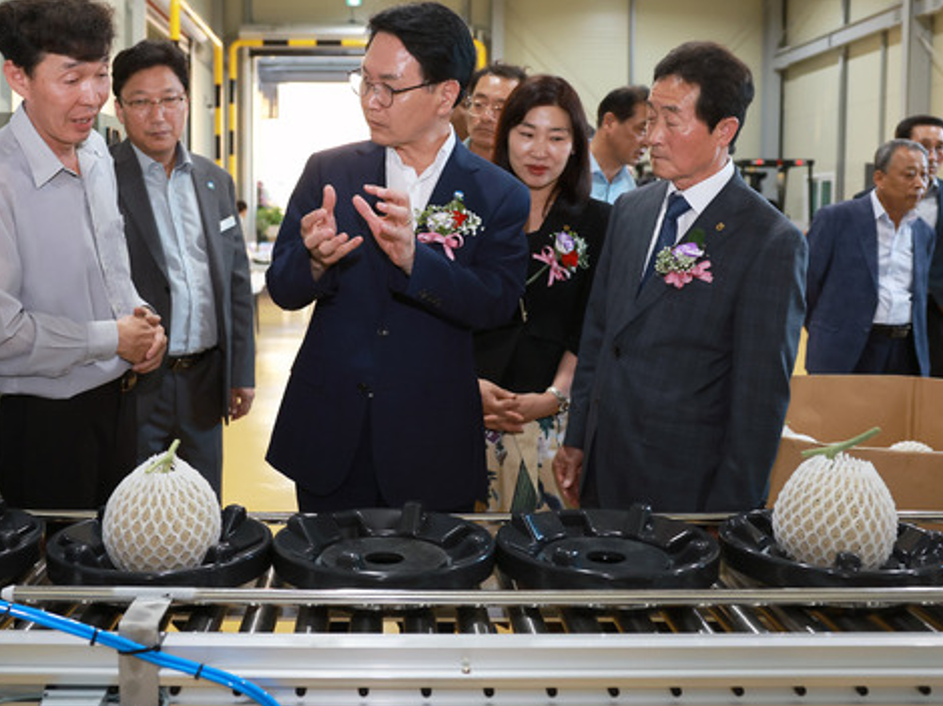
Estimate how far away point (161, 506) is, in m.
0.942
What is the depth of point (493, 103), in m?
3.168
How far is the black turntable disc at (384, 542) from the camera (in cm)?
100.3
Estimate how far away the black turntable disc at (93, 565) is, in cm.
96.9
